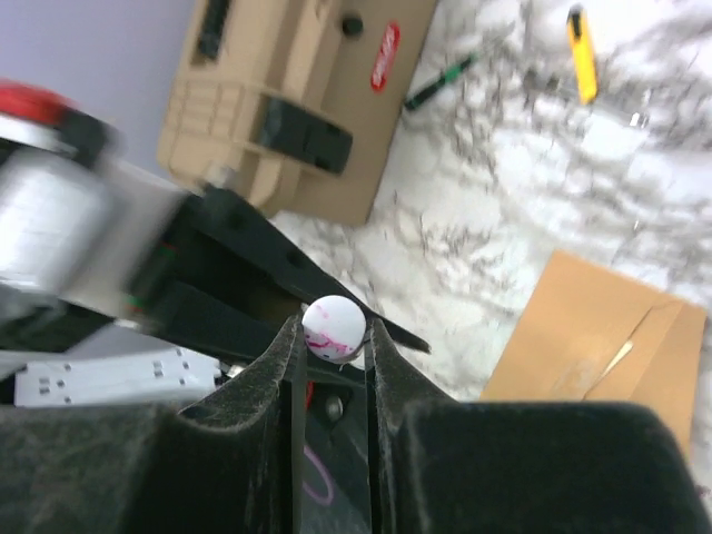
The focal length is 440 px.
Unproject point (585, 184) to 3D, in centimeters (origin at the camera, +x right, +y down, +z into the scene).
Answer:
(21.1, -8.0, 40.3)

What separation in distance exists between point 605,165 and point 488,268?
0.145m

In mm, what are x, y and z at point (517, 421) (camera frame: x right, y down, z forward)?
(12, 11, 33)

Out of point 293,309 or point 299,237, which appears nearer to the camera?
point 293,309

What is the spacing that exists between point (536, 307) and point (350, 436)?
0.289 metres

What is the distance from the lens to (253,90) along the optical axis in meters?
0.417

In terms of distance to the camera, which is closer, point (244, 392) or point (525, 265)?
point (244, 392)

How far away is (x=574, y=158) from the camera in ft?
1.355

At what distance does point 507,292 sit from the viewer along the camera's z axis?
17.41 inches

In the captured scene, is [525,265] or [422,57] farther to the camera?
[422,57]

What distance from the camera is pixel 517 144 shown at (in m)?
0.454

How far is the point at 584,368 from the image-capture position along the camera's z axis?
381 millimetres

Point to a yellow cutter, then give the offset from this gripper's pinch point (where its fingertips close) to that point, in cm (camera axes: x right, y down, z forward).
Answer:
[580, 40], offset (21.8, -24.0, 26.5)

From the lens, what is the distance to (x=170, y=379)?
470mm

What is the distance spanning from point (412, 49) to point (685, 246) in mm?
375

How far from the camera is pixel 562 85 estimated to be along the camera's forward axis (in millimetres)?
428

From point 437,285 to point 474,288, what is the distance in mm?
46

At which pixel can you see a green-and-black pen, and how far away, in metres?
(439, 83), 0.525 metres

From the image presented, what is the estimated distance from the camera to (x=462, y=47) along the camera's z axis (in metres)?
0.517
